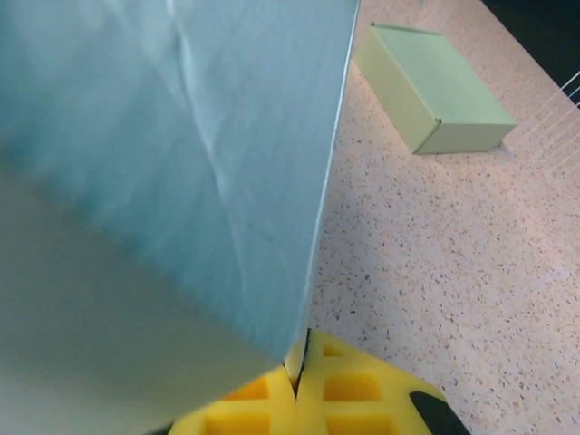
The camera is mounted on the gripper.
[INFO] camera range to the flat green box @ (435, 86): 34.0 centimetres
